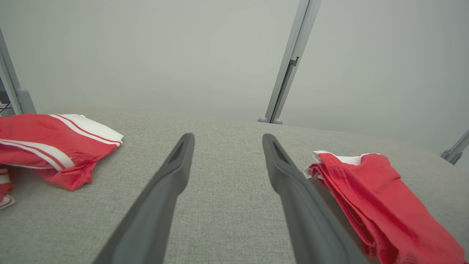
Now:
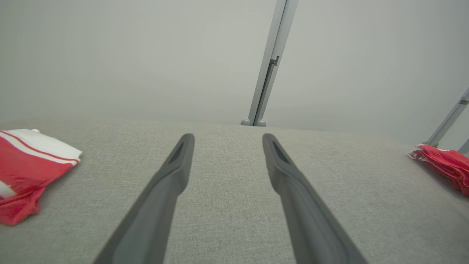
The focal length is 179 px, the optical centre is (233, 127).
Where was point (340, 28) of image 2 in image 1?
[362, 30]
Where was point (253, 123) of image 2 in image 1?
[270, 121]
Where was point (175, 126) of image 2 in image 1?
[200, 119]
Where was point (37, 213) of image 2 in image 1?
[91, 182]
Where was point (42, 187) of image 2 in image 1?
[94, 162]
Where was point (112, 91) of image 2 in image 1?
[141, 85]
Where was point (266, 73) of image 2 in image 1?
[285, 73]
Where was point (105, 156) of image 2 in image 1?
[142, 140]
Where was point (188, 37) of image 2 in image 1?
[212, 37]
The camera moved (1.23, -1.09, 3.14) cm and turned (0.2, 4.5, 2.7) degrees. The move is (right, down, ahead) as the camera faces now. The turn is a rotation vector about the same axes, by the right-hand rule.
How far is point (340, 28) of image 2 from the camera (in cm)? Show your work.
In image 1: (362, 30)
Lens distortion: small
Corrected for the turn = (362, 30) rotated by (-0.2, -4.5, -2.7) degrees = (337, 30)
Parallax in x = 337 - 340 = -3 px, too small to triangulate
Estimated depth: about 61.4 cm
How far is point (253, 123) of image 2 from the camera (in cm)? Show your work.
In image 1: (270, 121)
Lens distortion: small
Corrected for the turn = (270, 121) rotated by (-0.2, -4.5, -2.7) degrees = (255, 120)
Parallax in y = 120 - 123 = -3 px, too small to triangulate
Estimated depth: about 78.1 cm
